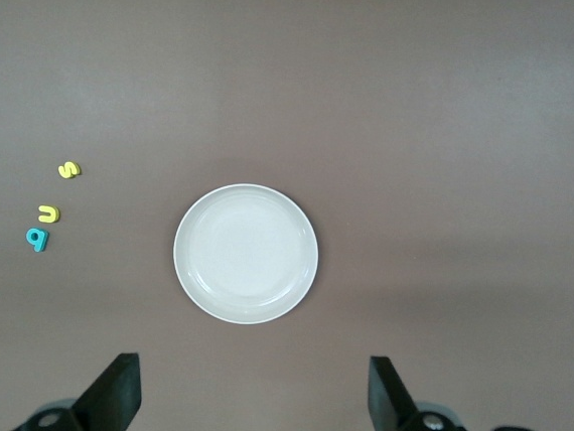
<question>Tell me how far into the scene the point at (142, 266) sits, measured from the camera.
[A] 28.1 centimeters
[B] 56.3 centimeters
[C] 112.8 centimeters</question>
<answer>[B] 56.3 centimeters</answer>
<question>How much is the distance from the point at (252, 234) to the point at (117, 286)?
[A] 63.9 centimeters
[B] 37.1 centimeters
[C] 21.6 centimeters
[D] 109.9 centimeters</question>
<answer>[C] 21.6 centimeters</answer>
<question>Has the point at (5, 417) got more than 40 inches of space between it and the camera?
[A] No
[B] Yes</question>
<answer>[A] No</answer>
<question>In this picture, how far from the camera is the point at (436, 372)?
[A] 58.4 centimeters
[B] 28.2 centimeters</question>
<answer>[A] 58.4 centimeters</answer>
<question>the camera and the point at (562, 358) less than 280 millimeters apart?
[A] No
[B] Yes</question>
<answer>[A] No</answer>
